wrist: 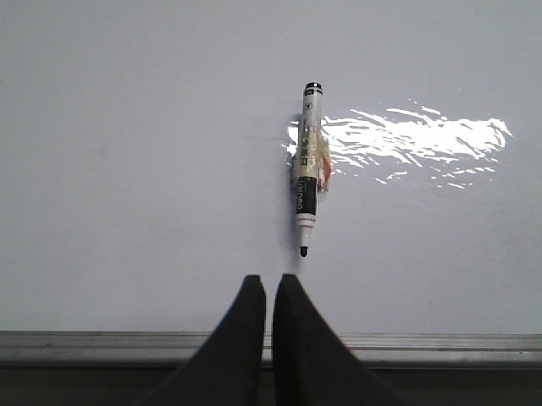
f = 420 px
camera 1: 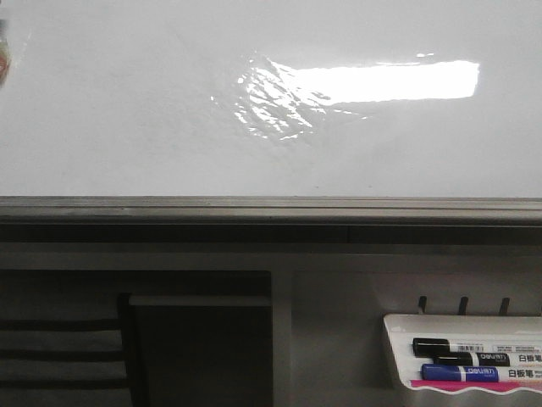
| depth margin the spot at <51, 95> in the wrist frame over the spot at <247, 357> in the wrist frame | 27.1 cm |
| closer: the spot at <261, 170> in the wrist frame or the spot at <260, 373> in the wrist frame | The spot at <260, 373> in the wrist frame |
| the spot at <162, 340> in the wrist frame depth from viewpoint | 27.9 cm |
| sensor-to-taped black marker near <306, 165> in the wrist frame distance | 30.7 cm |
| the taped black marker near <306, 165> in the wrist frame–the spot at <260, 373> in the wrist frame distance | 24.4 cm |
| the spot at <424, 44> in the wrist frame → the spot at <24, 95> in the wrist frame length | 34.9 cm |
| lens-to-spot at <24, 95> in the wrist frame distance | 34.4 cm |
